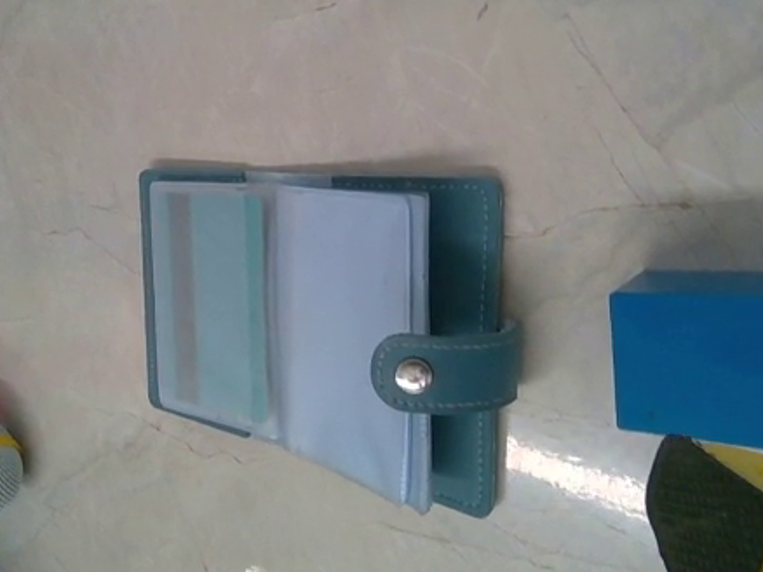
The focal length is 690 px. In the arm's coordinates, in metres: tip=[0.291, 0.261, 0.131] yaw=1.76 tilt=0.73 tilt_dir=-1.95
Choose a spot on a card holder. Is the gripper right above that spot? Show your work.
Card holder: at (472, 354)
Going straight down, the gripper lands at: (582, 318)
Gap right in the picture ≈ -0.020 m
Gap up in the picture ≈ -0.007 m
Picture right, in the arm's axes = (cos(yaw), sin(yaw)) = (cos(1.76), sin(1.76)) = (-0.188, 0.982)
Picture up, in the arm's axes = (-sin(yaw), cos(yaw)) = (-0.982, -0.188)
Move = gap right × picture right + gap up × picture up = -0.020 × (-0.188, 0.982) + (-0.007) × (-0.982, -0.188) = (0.011, -0.018) m
Goal = tip + move = (0.291, 0.261) + (0.011, -0.018) = (0.302, 0.243) m
Distance to move = √(0.011² + (-0.018)²) = 0.021 m
Lined up (within 0.02 m)? 0.021 ≥ 0.02, so no
